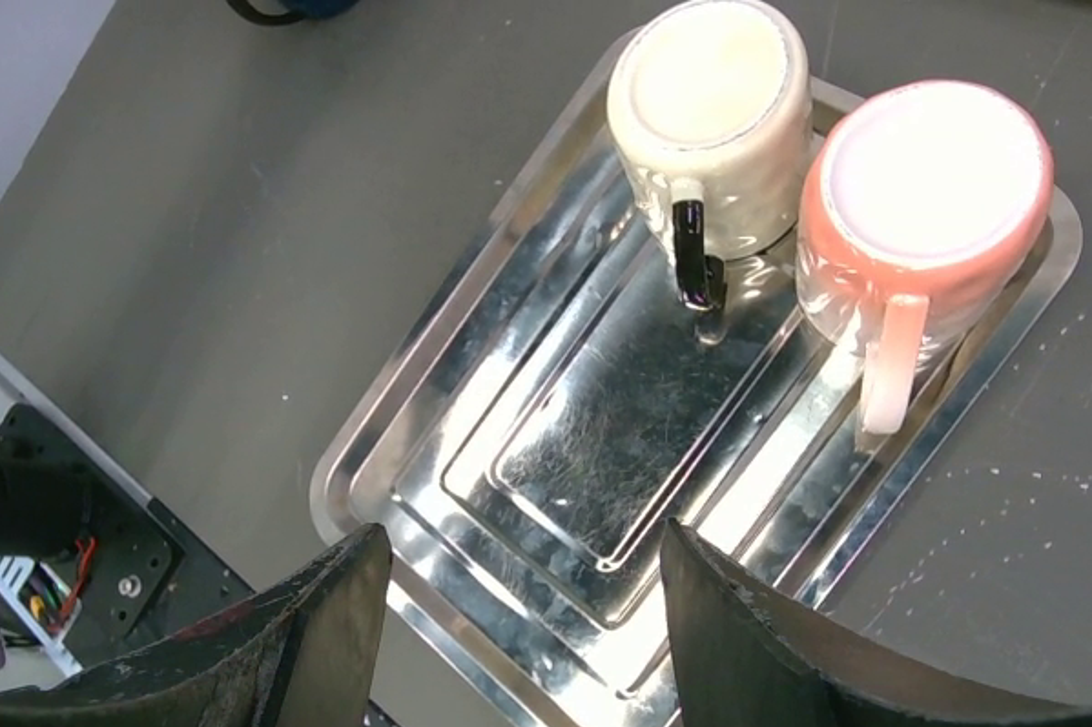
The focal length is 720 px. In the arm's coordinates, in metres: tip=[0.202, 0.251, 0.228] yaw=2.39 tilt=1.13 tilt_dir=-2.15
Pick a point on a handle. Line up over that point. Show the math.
Handle: pixel (890, 368)
Spot straight below the gripper: (679, 579)
Gap right in the picture ~ 0.094 m
Gap up in the picture ~ 0.077 m
Picture right, in the arm's axes = (cos(yaw), sin(yaw)) = (cos(2.39), sin(2.39)) = (-0.731, 0.683)
Picture up, in the arm's axes = (-sin(yaw), cos(yaw)) = (-0.683, -0.731)
Move = gap right * picture right + gap up * picture up = 0.094 * (-0.731, 0.683) + 0.077 * (-0.683, -0.731) = (-0.121, 0.008) m
Goal = tip + move = (0.202, 0.251) + (-0.121, 0.008) = (0.081, 0.259) m
Distance to move = sqrt((-0.121)**2 + 0.008**2) = 0.121 m
Lined up before the move (within 0.02 m)? 0.121 >= 0.02, so no
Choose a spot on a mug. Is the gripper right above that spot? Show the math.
Mug: pixel (930, 183)
Spot straight below the gripper: (679, 579)
Gap right in the picture ~ 0.109 m
Gap up in the picture ~ 0.134 m
Picture right, in the arm's axes = (cos(yaw), sin(yaw)) = (cos(2.39), sin(2.39)) = (-0.731, 0.683)
Picture up, in the arm's axes = (-sin(yaw), cos(yaw)) = (-0.683, -0.731)
Move = gap right * picture right + gap up * picture up = 0.109 * (-0.731, 0.683) + 0.134 * (-0.683, -0.731) = (-0.171, -0.024) m
Goal = tip + move = (0.202, 0.251) + (-0.171, -0.024) = (0.031, 0.227) m
Distance to move = sqrt((-0.171)**2 + (-0.024)**2) = 0.173 m
Lined up (within 0.02 m)? 0.173 >= 0.02, so no
